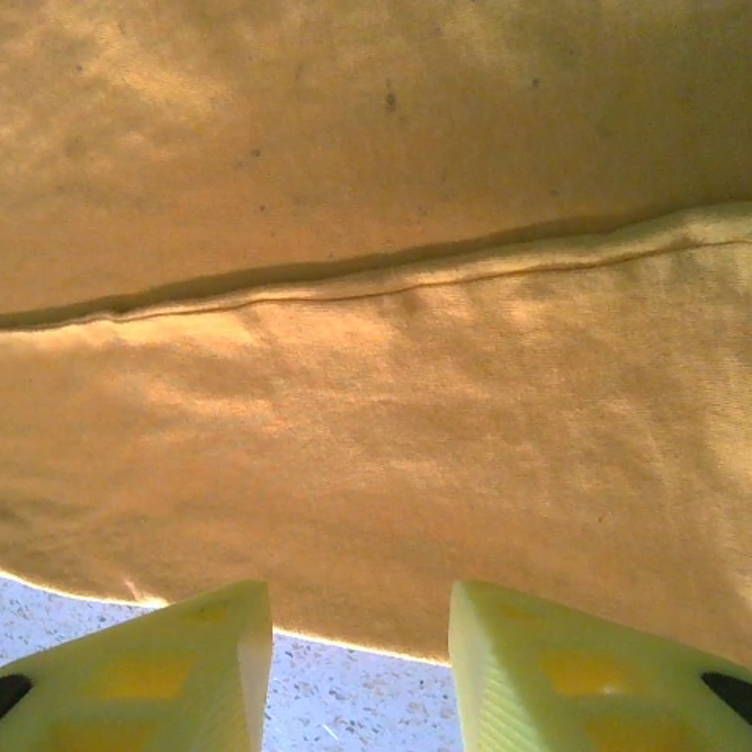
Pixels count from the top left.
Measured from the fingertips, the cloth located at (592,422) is 0.08 metres away.
